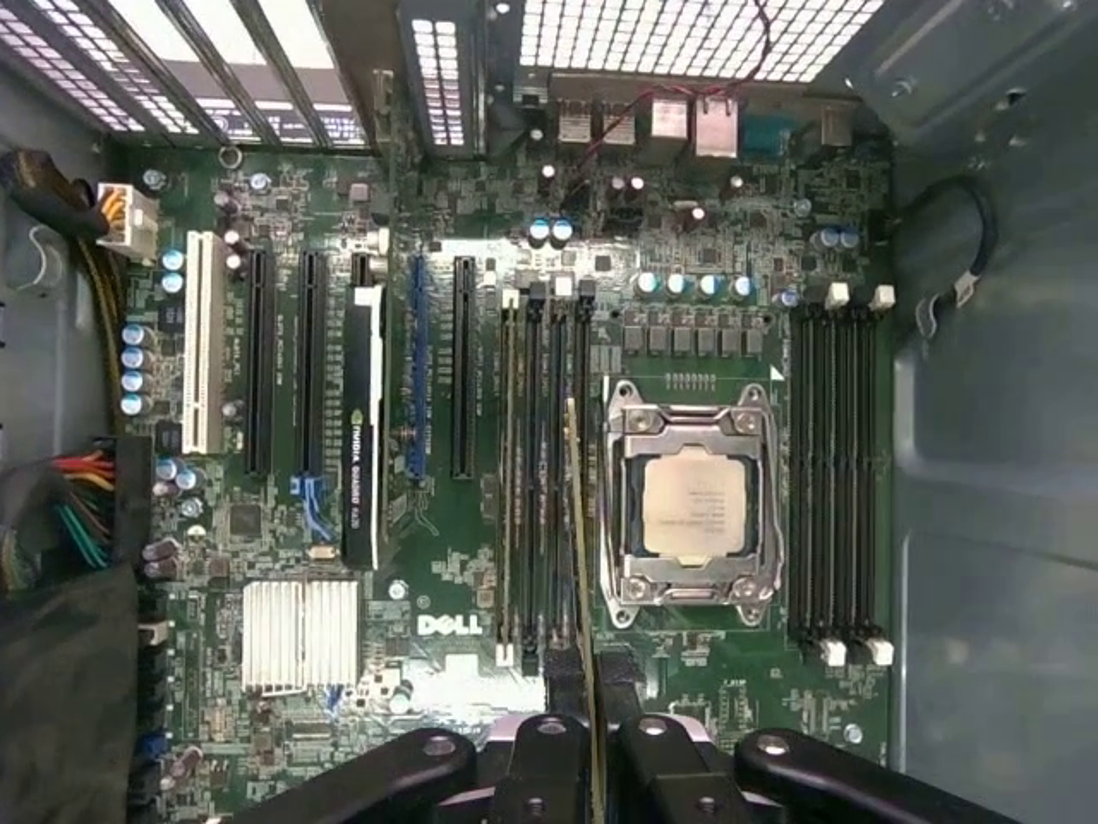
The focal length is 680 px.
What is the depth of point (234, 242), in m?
0.26
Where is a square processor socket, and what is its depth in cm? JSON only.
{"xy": [688, 490], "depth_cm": 28.1}
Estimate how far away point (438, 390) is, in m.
0.28
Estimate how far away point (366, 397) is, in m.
0.21
